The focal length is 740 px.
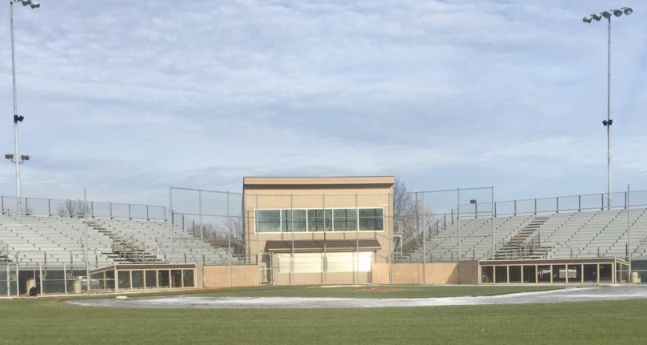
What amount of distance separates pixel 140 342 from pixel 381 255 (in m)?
43.5

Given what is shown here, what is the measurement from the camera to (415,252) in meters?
58.4

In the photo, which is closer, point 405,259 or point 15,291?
point 15,291

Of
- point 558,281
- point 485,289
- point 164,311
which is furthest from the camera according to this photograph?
point 558,281

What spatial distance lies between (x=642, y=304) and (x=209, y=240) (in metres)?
37.4

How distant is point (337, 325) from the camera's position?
16.7 metres

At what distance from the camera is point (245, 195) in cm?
5607

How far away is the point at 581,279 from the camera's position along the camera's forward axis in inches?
1775

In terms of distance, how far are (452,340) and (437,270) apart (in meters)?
39.5

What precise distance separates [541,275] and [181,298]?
25351mm

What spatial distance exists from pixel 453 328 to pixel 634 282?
103 ft

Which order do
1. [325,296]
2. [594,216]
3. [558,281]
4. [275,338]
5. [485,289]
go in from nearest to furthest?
1. [275,338]
2. [325,296]
3. [485,289]
4. [558,281]
5. [594,216]

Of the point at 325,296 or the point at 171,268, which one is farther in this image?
the point at 171,268

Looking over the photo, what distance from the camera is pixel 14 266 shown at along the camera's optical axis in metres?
39.1

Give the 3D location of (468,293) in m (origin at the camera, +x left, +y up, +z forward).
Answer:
(-6.36, -5.30, 32.43)

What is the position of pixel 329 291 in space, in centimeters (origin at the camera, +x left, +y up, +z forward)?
(-32, -601, 3728)

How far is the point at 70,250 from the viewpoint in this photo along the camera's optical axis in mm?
45582

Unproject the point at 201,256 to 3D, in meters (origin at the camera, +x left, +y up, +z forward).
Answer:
(8.40, -5.80, 51.13)

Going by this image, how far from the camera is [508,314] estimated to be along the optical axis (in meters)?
19.1

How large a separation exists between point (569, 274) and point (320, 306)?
26.6 metres

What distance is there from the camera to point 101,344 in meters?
13.8

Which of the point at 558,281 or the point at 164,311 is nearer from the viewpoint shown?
the point at 164,311

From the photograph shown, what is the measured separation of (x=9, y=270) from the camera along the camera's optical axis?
38.4m
